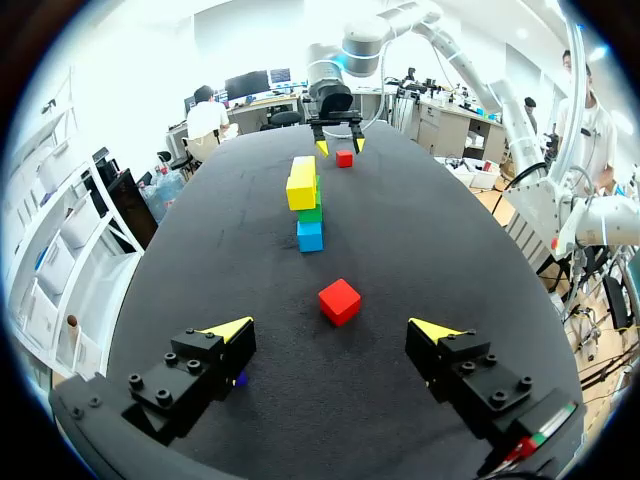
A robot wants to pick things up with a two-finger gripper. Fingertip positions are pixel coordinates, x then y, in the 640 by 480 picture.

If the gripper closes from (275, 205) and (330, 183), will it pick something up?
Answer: Yes

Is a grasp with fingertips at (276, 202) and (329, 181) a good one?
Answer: Yes

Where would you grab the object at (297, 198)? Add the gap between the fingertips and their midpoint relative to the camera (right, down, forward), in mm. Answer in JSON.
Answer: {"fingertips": [[284, 192], [325, 188]], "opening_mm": 55, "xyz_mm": [-33, -72, 275]}

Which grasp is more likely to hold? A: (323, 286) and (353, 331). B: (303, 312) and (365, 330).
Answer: A

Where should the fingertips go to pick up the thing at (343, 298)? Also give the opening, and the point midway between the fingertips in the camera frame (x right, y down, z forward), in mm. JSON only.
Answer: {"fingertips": [[306, 292], [376, 320]], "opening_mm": 81, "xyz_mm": [11, 64, 212]}

